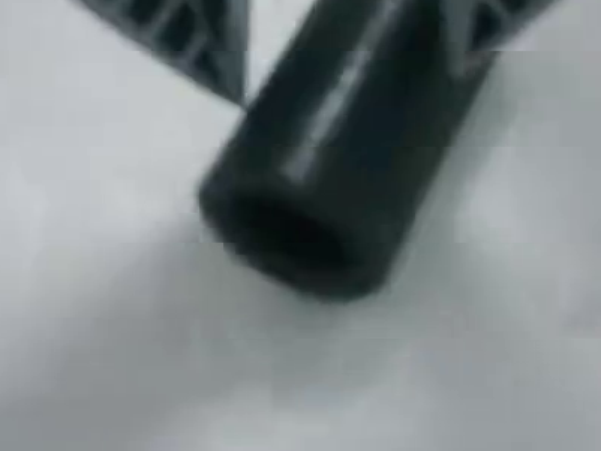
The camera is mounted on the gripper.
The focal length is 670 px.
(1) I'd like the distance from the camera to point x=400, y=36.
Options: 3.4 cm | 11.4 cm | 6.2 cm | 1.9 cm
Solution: 11.4 cm
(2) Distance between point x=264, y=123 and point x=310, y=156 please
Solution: 1.0 cm
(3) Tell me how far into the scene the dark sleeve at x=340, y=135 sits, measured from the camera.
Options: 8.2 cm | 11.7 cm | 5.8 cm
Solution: 11.7 cm
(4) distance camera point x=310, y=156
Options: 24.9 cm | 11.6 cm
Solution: 11.6 cm
